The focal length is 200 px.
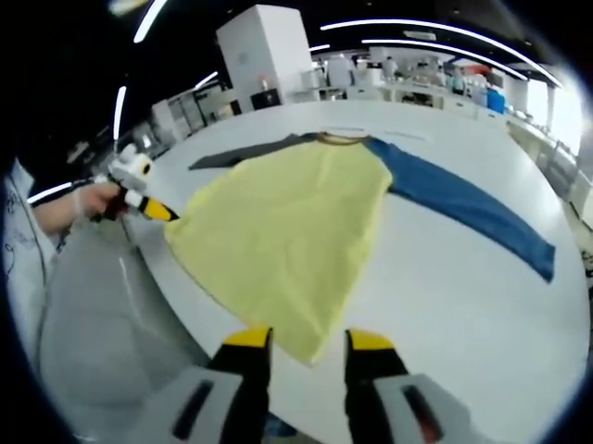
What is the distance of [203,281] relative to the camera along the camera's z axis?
0.214m

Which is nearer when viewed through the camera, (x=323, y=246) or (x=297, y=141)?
(x=323, y=246)

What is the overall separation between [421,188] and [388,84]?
2.601 metres

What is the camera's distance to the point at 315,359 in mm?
136

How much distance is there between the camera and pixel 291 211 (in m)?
0.260

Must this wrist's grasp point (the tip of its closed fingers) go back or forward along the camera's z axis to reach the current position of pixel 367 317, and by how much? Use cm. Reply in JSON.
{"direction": "forward", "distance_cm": 2.2}

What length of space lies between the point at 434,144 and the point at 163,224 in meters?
0.647

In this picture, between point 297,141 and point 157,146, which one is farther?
point 157,146

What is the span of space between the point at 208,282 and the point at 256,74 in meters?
3.282

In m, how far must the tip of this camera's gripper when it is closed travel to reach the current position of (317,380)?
0.059

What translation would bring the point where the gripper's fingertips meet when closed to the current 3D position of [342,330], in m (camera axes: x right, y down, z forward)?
(0.020, 0.023, 0.020)

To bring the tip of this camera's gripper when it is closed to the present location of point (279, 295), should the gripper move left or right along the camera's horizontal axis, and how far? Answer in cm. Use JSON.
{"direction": "left", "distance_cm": 3.7}

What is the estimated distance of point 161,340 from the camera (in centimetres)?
16.5

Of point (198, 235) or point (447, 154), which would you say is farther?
point (447, 154)

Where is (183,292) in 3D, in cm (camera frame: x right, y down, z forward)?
(-15.8, 7.3, 21.0)

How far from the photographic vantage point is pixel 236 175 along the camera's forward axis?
1.261 feet

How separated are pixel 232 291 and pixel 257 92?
3306mm

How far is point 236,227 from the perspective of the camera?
26.6cm

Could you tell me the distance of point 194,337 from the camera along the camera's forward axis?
0.548 feet

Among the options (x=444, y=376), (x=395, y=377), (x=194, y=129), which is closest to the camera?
(x=395, y=377)

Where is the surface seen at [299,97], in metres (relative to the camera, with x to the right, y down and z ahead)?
(-0.091, -2.176, 2.458)

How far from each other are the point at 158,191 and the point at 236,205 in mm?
465

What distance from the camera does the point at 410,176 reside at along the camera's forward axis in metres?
0.272

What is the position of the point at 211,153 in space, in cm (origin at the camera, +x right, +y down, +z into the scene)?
(-34.8, -31.3, 61.3)

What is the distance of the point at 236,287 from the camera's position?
0.656ft

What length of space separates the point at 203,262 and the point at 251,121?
0.927m

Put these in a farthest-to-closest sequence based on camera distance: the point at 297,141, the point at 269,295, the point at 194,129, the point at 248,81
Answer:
the point at 194,129, the point at 248,81, the point at 297,141, the point at 269,295
